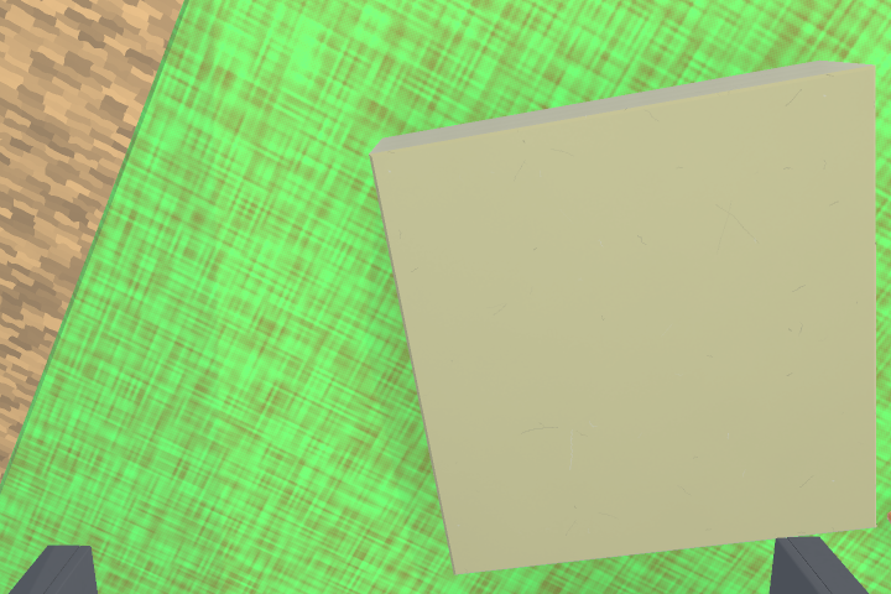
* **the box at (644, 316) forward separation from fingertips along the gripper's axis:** 4 inches
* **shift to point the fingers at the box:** right by 2 inches and up by 0 inches
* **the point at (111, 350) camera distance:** 10 inches
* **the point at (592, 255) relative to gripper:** right by 2 inches, up by 1 inch and forward by 4 inches
